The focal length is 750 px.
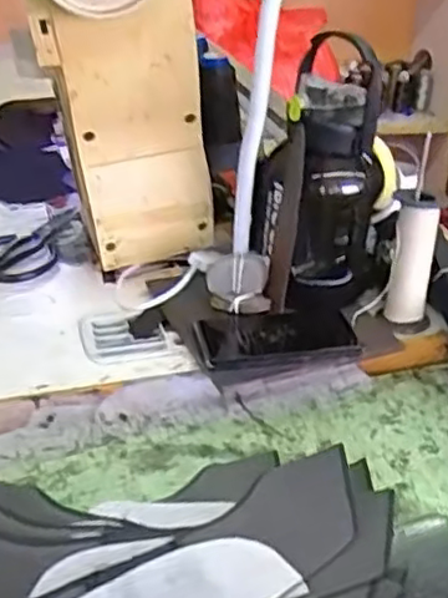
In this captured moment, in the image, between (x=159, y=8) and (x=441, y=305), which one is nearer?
(x=159, y=8)

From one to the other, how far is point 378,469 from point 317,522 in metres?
0.173

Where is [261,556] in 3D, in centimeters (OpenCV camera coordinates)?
(2.4, 16.1, 47.6)

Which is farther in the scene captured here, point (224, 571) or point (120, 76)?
point (120, 76)

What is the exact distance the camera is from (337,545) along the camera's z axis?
49.2 centimetres

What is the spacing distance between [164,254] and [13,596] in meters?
0.477

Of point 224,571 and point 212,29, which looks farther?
point 212,29

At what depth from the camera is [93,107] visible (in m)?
0.760

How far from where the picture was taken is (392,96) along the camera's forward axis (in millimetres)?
2191

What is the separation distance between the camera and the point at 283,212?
2.521 feet

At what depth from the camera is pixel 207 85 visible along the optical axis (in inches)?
33.67

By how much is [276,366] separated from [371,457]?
12.2 cm

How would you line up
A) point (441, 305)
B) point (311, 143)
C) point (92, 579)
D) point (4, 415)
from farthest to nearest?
point (441, 305) → point (311, 143) → point (4, 415) → point (92, 579)

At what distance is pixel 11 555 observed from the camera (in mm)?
481

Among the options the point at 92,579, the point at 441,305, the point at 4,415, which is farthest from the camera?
the point at 441,305

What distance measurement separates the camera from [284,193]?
2.488ft

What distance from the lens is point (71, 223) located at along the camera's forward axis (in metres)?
0.971

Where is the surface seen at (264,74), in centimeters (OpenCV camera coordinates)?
(3.7, -20.5, 68.4)

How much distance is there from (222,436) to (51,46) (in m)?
0.385

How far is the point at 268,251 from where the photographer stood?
0.800 m

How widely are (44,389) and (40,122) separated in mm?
778

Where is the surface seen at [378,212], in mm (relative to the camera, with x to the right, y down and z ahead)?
(177, -99, 844)

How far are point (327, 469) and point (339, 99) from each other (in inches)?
15.33
